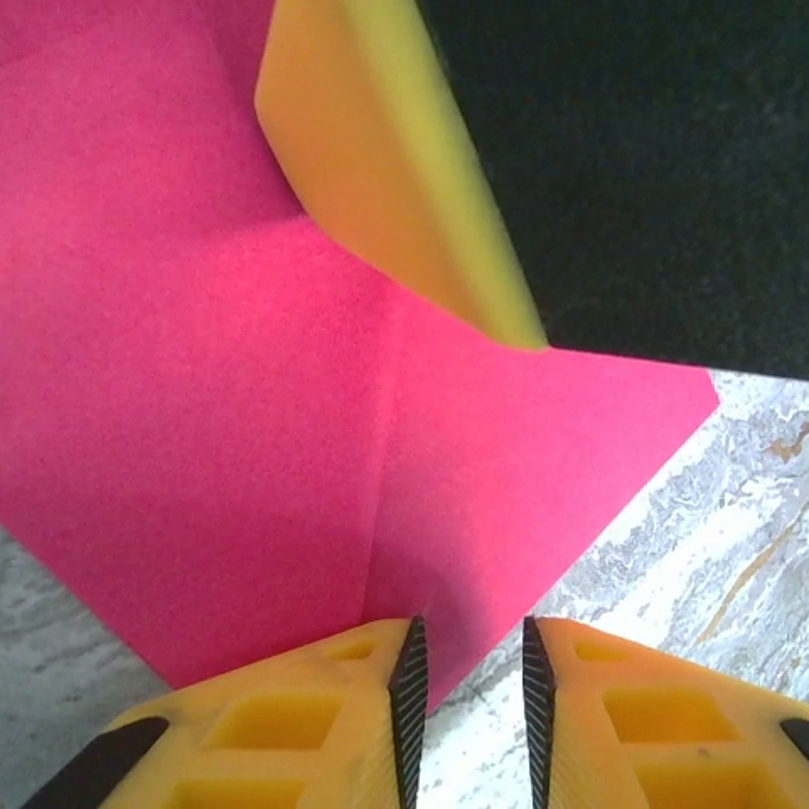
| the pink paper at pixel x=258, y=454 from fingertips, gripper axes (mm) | left by 26, up by 32, forward by 1 |
